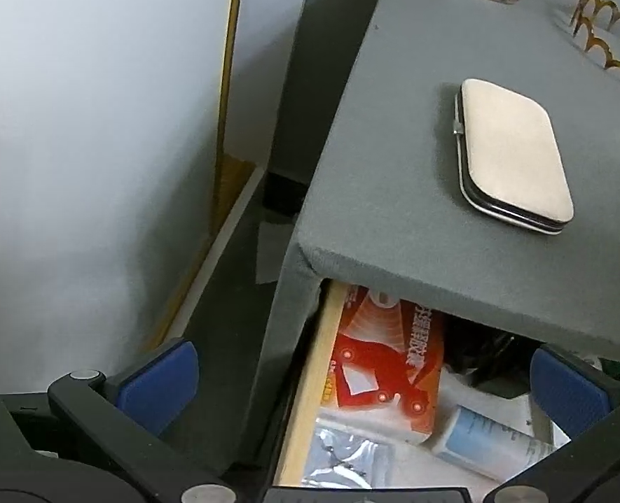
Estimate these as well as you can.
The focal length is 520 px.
camera to the point at <137, 199> distance pls
Give it in centimetres. 39.0 cm
Now find how far the point at <138, 390> is from the point at <137, 199>. Give it in centimetres. 30.5 cm
Could you figure out which of the point at <181, 53> and the point at <17, 329> is farther away? the point at <181, 53>
